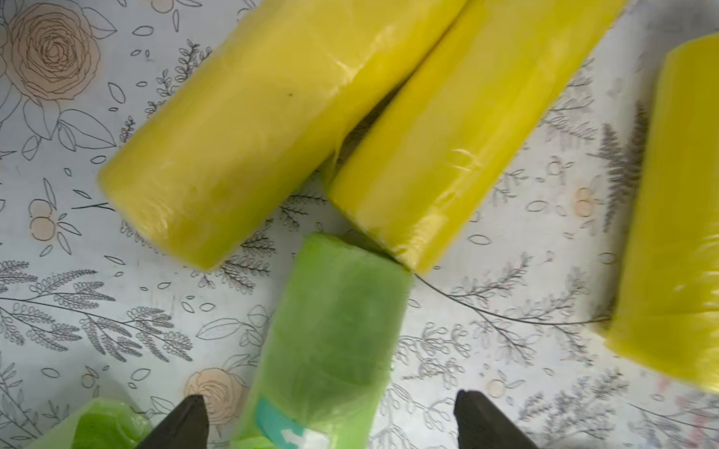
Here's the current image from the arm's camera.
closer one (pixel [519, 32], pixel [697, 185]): Pixel [519, 32]
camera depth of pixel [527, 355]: 17cm
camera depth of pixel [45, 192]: 13cm
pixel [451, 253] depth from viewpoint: 16cm
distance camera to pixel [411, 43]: 11cm
